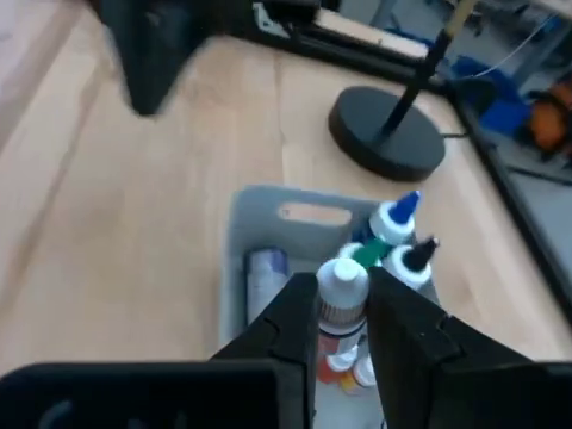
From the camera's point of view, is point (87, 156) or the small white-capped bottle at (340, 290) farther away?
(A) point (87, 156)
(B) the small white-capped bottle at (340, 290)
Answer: A
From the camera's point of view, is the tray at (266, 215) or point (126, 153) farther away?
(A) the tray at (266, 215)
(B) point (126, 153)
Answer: B
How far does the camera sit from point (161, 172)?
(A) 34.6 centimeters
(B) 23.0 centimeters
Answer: A
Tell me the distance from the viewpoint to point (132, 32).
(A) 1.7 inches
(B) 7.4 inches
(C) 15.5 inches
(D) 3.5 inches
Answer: B
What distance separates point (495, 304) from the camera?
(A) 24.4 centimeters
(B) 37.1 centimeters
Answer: B
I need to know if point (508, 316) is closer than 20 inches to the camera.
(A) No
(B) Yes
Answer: B
